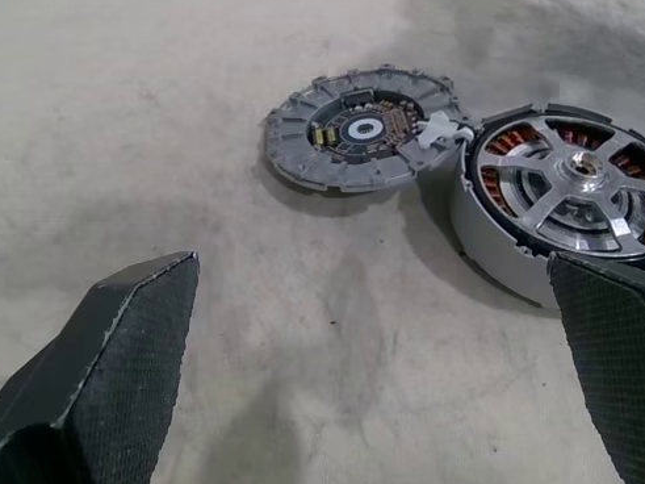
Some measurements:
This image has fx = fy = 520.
Operator: does the camera sit more than 9 centimetres from the spot at pixel column 444, row 229
Reply YES or NO.
Robot: YES.
Operator: depth of the spoked rotor at column 579, row 179
Measure in centimeters.
Robot: 19.3
Operator: For the log: distance between the spot at pixel column 397, row 392 and the spoked rotor at column 579, row 179? Measure in centimeters.
Robot: 10.6
Operator: When you look at this photo, can you tell me which of the two, the spot at pixel column 448, row 86 or the spot at pixel column 488, row 267, is positioned farther away from the camera that took it?
Robot: spot at pixel column 448, row 86
